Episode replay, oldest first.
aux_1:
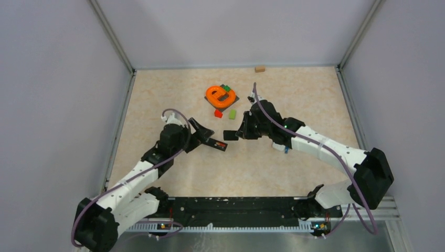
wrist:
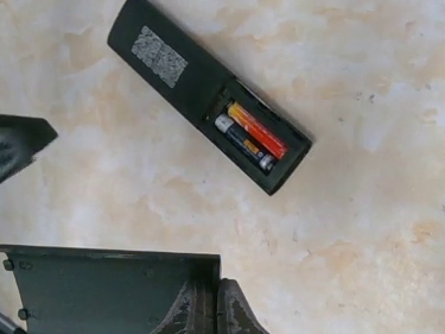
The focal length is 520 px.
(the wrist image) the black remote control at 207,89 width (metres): 0.038
